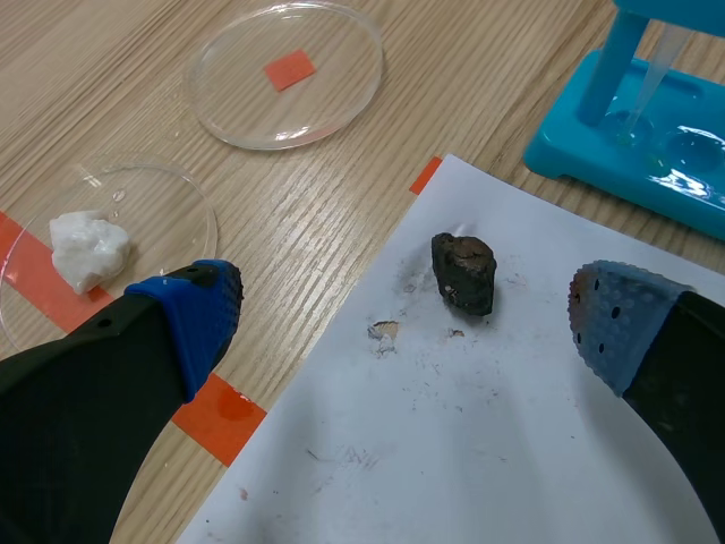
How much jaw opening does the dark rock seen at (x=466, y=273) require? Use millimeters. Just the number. 19
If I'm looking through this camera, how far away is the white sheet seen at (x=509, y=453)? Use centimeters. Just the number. 12.9
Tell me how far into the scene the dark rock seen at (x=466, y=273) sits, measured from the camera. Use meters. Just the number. 0.134
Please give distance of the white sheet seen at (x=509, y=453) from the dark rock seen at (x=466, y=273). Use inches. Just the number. 2.1
